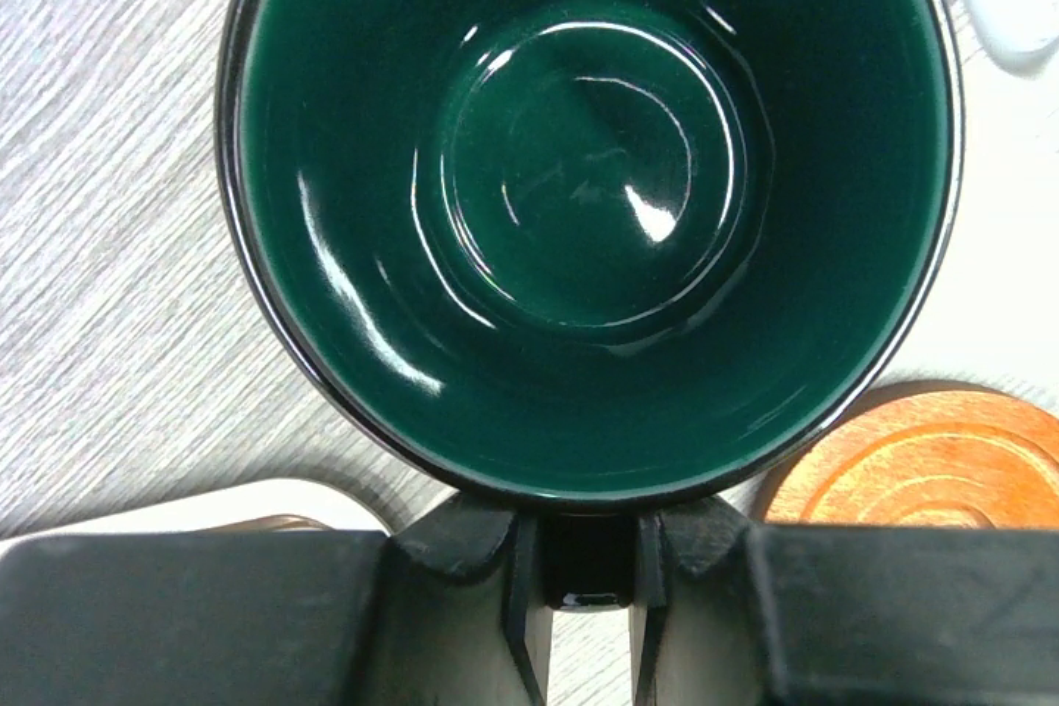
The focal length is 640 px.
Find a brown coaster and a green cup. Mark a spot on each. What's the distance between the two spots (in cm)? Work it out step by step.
Brown coaster: at (952, 456), depth: about 18.3 cm
Green cup: at (593, 205), depth: about 15.1 cm
Gap across the image: about 12.2 cm
Depth gap = 18.3 - 15.1 = 3.2 cm
Distance = sqrt(gap across the image^2 + depth gap^2) = sqrt(12.2^2 + 3.2^2) = 12.6 cm
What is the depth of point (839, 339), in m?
0.100
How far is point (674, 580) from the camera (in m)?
0.032
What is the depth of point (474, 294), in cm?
14.5
